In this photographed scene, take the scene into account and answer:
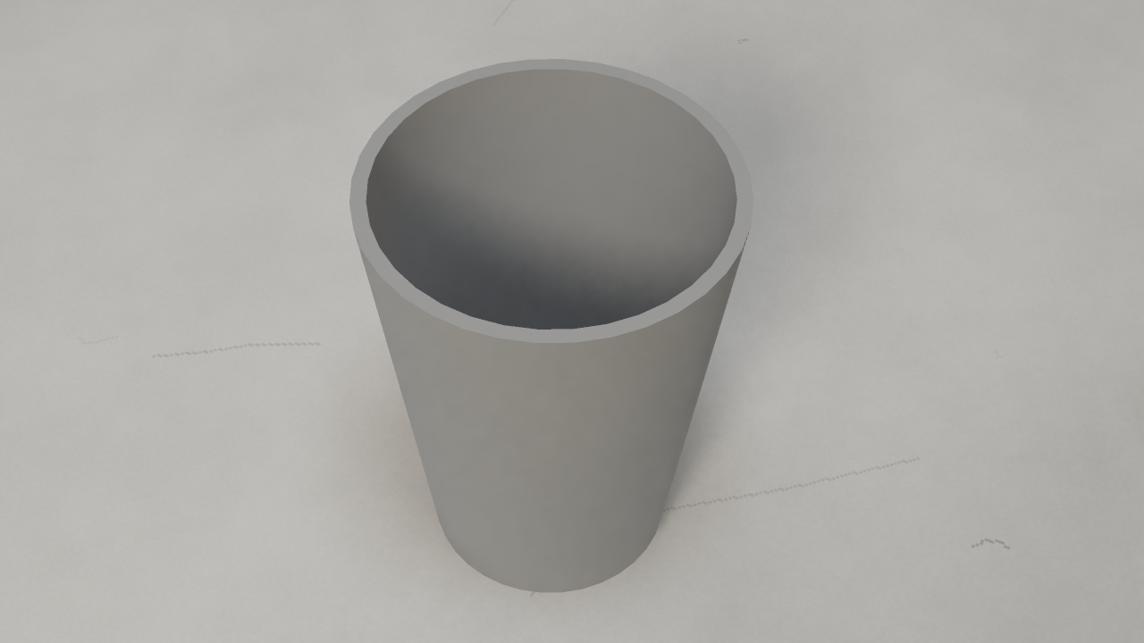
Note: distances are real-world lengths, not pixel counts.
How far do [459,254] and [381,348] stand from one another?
0.209ft

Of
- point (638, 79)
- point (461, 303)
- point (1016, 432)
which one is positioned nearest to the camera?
point (638, 79)

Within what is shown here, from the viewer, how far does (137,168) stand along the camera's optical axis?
17.36 inches

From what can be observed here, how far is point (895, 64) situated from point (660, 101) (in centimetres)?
17.4

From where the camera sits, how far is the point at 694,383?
1.033ft

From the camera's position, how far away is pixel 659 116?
1.056ft

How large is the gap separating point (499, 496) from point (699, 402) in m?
0.08

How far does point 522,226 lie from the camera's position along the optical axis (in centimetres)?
34.9

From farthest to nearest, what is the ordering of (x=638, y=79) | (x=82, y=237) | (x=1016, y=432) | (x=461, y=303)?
1. (x=82, y=237)
2. (x=1016, y=432)
3. (x=461, y=303)
4. (x=638, y=79)

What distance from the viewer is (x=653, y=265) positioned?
1.130 feet

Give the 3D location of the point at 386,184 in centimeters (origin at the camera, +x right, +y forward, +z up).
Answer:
(-3.5, 31.3, 2.6)

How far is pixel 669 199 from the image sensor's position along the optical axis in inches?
13.03

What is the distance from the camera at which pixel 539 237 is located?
35.1 centimetres

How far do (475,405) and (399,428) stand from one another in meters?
0.09

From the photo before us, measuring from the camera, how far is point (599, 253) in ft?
1.16

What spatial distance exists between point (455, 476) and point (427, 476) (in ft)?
0.07

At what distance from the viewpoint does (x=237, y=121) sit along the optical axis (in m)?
0.45

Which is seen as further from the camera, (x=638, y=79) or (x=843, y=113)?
(x=843, y=113)

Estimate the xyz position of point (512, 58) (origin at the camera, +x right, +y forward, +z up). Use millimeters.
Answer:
(-17, 472, 75)

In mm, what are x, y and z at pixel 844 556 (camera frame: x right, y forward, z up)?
(60, 364, -52)

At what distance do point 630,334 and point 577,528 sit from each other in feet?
0.22

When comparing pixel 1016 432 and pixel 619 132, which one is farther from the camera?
pixel 1016 432
